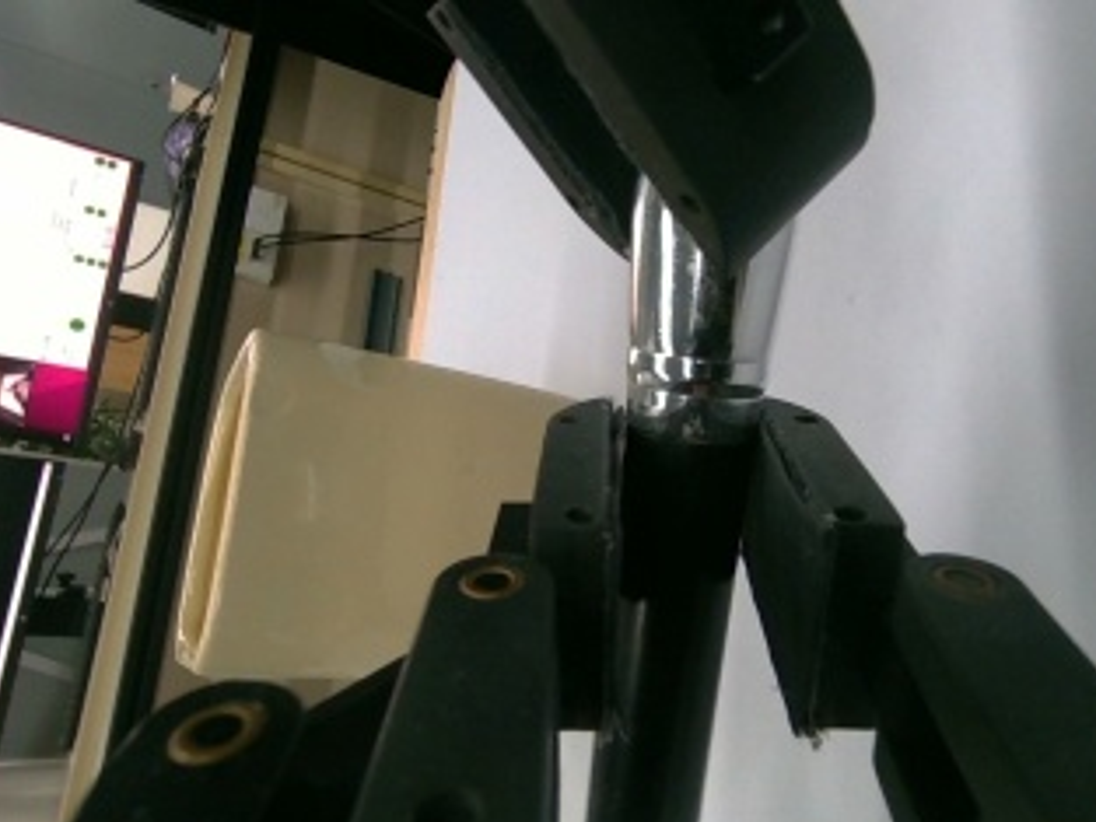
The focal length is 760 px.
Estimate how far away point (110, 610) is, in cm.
120.2
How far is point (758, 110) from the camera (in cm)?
6.1
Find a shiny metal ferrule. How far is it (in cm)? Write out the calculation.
Location: (702, 306)
Opposite edges: (631, 305), (769, 330)
Span in pixels = sqrt((769 - 631)**2 + (330 - 305)**2) = 140 px
Real span ~ 1.5 cm
Distance from the camera = focal length * real span / span in pixels = 760 * 1.5 / 140 = 8.1 cm
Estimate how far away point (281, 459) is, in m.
0.17
